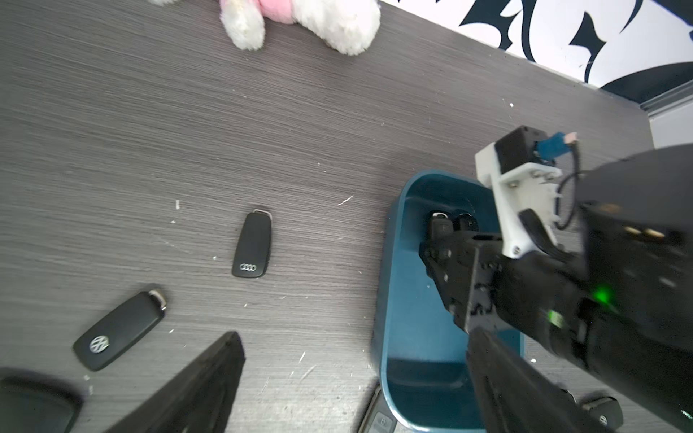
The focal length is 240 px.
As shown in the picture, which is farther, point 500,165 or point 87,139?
point 87,139

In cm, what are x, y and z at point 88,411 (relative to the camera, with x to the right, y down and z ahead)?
(-23.0, 16.6, 21.2)

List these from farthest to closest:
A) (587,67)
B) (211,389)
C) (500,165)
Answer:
(587,67) → (500,165) → (211,389)

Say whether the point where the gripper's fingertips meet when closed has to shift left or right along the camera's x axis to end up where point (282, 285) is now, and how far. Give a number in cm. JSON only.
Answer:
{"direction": "left", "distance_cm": 7.7}

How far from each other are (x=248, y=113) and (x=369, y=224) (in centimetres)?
20.3

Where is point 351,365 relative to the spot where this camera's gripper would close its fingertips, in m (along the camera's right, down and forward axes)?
(0.000, 0.117, 0.181)

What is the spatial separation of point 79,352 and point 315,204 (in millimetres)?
244

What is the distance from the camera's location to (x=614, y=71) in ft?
1.744

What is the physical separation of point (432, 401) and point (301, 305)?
0.560 feet

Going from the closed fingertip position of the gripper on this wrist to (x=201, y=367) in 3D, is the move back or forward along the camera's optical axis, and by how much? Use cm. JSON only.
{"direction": "back", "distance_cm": 2.0}

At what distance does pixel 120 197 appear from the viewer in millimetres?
251

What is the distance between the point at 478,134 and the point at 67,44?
1.815 feet

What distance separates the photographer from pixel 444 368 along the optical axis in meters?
0.298

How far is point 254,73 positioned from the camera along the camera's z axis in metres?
0.320

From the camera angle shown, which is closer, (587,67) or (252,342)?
(252,342)

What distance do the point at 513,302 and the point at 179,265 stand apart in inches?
11.91

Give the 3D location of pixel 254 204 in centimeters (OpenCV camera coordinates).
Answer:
(-11.3, -0.6, 28.5)

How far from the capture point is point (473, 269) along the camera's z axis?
0.569 ft

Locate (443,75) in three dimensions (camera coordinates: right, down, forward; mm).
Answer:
(160, -216, 419)

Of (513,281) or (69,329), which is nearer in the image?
(513,281)

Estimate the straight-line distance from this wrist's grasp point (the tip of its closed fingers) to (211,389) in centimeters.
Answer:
4.9

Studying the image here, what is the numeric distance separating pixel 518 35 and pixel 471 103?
201mm

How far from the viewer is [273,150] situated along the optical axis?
30.5cm

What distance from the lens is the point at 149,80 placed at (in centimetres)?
28.4

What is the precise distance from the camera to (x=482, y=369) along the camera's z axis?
85mm

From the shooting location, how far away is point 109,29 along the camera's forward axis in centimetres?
28.4

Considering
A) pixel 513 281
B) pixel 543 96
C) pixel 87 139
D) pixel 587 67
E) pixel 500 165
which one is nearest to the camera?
pixel 513 281
